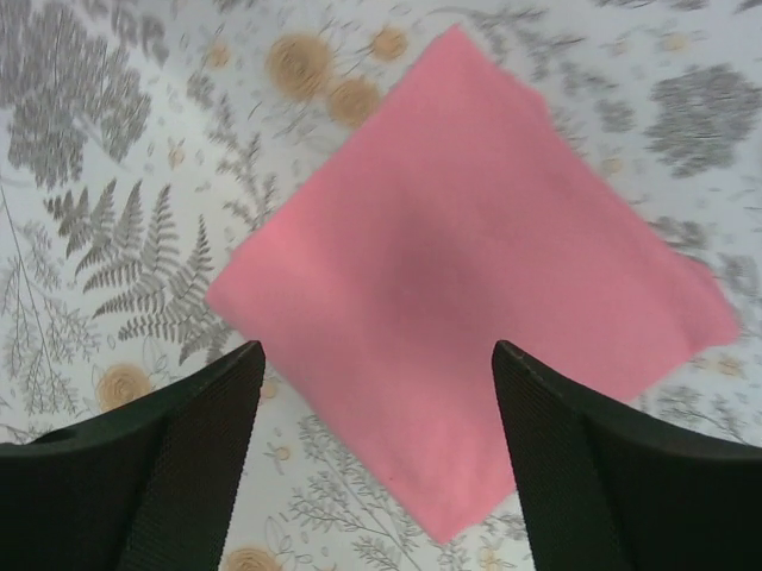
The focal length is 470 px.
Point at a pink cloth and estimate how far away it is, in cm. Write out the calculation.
Location: (454, 232)
Edge pixels: (334, 431), (597, 177)
Span in pixels = sqrt((597 - 334)^2 + (431 - 177)^2) = 366 px
Real span ≈ 20.9 cm
Distance = focal length * real span / span in pixels = 470 * 20.9 / 366 = 26.8 cm
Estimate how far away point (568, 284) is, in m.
0.256
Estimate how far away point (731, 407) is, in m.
0.263
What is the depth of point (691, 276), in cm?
24.7
